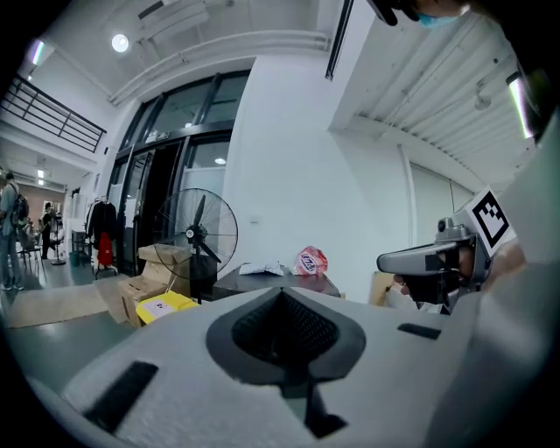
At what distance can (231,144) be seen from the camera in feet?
4.628

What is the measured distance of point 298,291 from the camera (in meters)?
0.100

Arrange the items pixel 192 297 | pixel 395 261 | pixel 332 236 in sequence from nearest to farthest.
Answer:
pixel 395 261 < pixel 332 236 < pixel 192 297

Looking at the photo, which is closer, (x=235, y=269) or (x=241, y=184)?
(x=235, y=269)

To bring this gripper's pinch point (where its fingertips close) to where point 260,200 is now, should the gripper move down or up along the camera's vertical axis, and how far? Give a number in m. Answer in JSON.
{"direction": "up", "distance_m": 0.291}

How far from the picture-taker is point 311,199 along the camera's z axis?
4.393 feet

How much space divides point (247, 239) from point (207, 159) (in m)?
1.521

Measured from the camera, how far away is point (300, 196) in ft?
4.410

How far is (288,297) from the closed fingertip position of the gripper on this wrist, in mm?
15

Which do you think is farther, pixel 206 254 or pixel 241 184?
pixel 241 184

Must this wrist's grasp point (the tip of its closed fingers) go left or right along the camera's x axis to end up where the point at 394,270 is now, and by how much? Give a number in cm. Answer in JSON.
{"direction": "right", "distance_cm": 14.5}

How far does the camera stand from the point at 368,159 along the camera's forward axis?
136.6cm

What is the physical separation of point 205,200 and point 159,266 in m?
0.967

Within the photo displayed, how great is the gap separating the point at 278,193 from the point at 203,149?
1.650 m

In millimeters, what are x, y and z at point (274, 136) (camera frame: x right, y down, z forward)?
(-56, -1043, 1402)

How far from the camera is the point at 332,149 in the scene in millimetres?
1376

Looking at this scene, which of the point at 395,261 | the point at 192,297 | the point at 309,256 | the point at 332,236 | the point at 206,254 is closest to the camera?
the point at 395,261

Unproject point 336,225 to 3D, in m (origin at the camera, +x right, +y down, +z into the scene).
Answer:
(0.600, 0.019, 1.316)

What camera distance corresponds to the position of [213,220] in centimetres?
112.4

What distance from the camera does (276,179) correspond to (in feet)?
4.473

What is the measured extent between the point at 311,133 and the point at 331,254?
1.422m

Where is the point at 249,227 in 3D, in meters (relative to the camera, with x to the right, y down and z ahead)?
(-0.301, 0.036, 1.339)

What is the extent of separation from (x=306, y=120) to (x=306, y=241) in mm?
1496

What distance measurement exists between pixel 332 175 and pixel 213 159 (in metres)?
1.766

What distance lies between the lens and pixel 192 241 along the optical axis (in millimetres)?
1011

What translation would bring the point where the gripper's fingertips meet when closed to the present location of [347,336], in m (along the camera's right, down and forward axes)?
(0.022, -0.004, -0.067)
